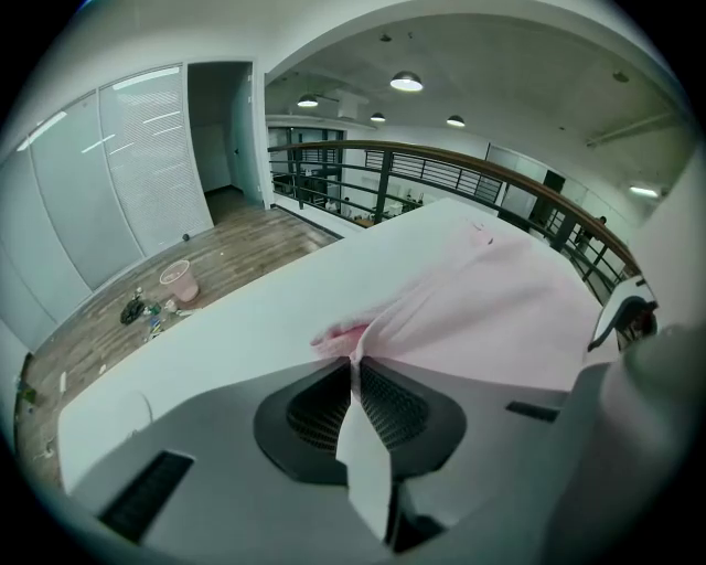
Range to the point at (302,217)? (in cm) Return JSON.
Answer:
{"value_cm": 205.1}
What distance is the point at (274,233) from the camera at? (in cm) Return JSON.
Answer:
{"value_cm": 183.7}
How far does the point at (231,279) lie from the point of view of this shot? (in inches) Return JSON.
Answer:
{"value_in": 48.7}
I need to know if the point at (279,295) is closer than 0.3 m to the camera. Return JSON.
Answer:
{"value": true}
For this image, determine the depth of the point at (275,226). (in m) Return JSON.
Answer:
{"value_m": 1.974}
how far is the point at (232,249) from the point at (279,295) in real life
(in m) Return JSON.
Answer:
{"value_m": 1.884}
